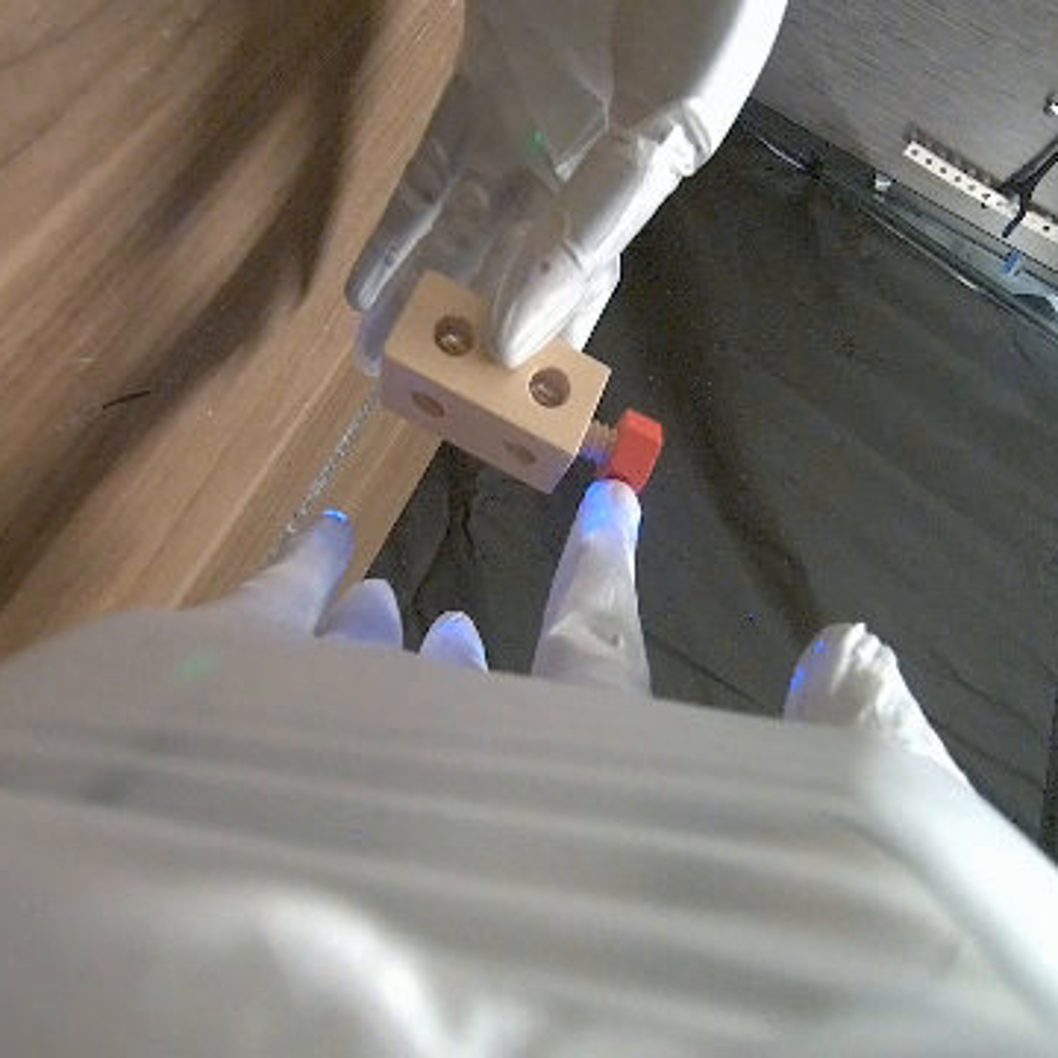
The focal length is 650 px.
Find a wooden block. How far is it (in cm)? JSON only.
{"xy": [512, 415], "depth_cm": 20.2}
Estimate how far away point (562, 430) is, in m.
0.202
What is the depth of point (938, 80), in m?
1.743
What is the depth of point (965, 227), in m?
1.966
